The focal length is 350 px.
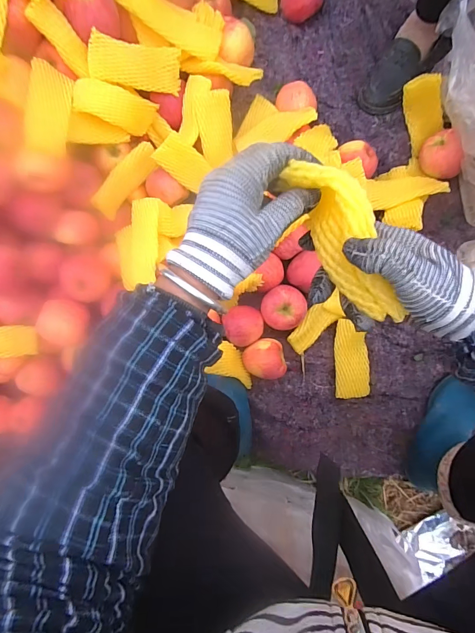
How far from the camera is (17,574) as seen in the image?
0.187 meters

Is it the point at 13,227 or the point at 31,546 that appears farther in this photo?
the point at 13,227

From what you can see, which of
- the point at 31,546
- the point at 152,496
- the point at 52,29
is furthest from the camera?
the point at 52,29

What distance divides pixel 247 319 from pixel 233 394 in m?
0.137

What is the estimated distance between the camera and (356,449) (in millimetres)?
672

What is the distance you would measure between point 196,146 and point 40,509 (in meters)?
0.625

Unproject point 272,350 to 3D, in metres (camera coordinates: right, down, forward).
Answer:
(0.063, 0.062, 0.640)

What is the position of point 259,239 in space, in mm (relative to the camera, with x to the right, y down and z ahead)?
(14, -51, 232)

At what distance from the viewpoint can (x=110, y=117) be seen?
60.6cm

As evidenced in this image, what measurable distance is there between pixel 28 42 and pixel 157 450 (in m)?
0.652

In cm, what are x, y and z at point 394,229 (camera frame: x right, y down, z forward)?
(11.2, -6.2, 25.0)

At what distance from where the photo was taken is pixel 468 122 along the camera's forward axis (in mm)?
532

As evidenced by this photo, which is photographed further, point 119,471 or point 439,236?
point 439,236

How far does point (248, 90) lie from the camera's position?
71.9 centimetres

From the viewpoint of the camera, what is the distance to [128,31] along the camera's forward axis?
2.025ft

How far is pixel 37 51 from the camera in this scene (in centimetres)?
55.6

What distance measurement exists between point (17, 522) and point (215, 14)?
792 mm

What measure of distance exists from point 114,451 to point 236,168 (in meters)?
0.190

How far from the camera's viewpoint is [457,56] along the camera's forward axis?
1.656 feet

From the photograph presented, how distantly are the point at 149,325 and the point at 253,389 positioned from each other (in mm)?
506

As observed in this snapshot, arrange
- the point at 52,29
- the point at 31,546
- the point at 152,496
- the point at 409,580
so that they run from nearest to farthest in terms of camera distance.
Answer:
the point at 31,546 < the point at 152,496 < the point at 409,580 < the point at 52,29

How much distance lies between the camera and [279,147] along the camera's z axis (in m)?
0.236

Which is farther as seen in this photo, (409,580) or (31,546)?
(409,580)
